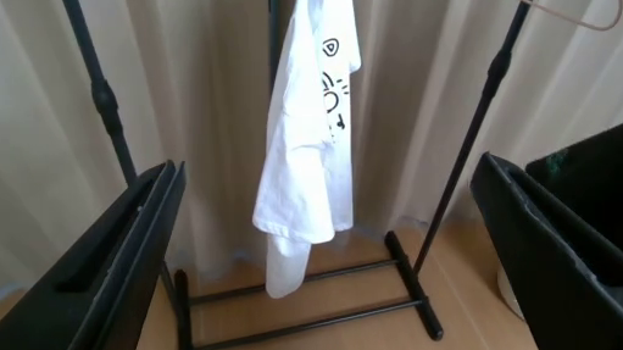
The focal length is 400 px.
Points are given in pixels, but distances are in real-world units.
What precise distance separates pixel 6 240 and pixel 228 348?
70.0cm

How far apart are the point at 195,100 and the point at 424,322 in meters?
0.944

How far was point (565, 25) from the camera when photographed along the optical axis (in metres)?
1.013

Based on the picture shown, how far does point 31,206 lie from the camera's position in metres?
1.007

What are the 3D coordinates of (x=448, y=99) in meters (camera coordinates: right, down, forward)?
(0.383, -0.214, 1.145)

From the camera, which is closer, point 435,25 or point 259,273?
point 435,25

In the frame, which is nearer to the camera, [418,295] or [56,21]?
[56,21]

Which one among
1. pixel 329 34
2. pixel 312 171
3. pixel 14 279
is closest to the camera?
pixel 312 171

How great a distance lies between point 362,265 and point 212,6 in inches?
37.75

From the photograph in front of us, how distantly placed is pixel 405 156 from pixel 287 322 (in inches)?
24.47

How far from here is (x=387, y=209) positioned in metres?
1.374

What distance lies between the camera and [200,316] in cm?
122.0

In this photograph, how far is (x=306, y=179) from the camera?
0.506 metres

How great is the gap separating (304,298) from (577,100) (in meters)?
1.033

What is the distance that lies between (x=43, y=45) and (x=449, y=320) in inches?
50.93

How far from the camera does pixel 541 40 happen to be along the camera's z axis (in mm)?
1051

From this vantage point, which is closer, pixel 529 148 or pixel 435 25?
pixel 435 25

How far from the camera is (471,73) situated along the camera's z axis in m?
1.077

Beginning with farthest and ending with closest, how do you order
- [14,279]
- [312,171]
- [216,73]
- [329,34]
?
[14,279] → [216,73] → [329,34] → [312,171]

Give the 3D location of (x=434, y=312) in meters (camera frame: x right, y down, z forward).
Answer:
(0.394, 0.442, 1.281)

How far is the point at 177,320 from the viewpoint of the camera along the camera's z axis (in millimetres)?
1153

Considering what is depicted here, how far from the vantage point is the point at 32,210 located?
39.93 inches

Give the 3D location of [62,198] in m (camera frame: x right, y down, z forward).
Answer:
(-0.649, 0.060, 1.014)
